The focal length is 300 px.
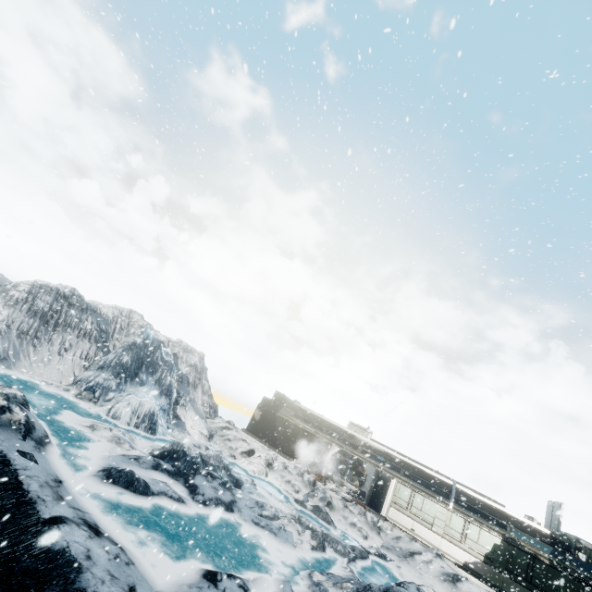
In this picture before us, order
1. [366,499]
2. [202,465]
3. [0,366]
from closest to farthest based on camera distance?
[202,465]
[0,366]
[366,499]

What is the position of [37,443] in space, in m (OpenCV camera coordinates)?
(-8.56, 4.88, 9.80)

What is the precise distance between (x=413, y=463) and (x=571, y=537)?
406 inches

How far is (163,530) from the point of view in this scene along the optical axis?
9.53 m

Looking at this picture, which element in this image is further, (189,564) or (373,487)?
(373,487)

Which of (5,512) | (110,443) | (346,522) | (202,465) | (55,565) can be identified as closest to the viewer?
(55,565)

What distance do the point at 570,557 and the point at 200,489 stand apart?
2288 centimetres

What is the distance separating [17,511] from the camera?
665 cm

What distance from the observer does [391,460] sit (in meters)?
25.7

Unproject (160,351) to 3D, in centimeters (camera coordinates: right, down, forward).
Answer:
(-1134, 460, 2477)

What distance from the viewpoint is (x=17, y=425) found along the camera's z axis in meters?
9.71

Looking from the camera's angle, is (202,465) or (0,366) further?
(0,366)

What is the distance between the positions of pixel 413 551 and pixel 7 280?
62.0 m

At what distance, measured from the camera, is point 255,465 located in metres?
20.9

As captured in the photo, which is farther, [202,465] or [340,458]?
[340,458]

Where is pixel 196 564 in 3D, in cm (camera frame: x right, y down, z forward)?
(-284, 767, 845)

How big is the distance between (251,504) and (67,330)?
16.5m

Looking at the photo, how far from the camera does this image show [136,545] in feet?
26.5

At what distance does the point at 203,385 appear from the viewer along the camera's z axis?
92.9ft

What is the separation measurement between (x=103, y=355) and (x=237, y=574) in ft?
59.7

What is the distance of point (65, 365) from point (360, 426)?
1044 inches

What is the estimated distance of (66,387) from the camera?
17.0 m

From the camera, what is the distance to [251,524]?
12.4 m
